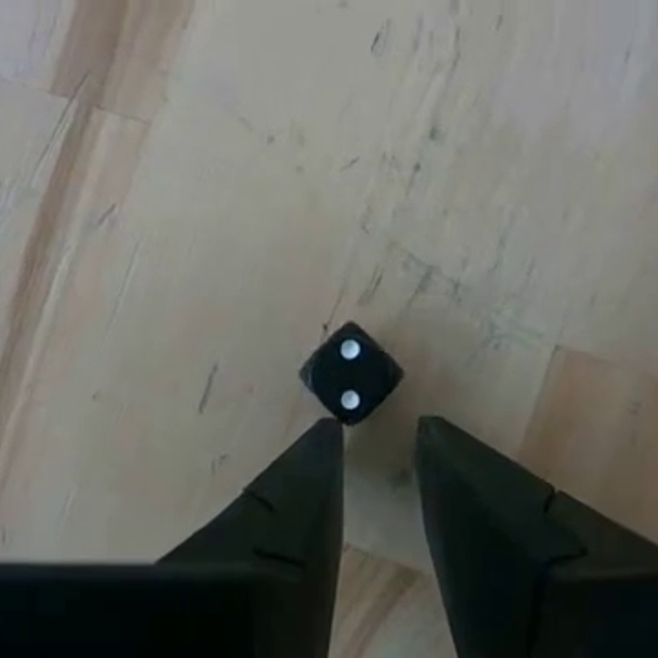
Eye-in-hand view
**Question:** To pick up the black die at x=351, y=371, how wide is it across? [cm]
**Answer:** 1.4 centimeters

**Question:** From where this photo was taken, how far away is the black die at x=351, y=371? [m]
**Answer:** 0.103 meters

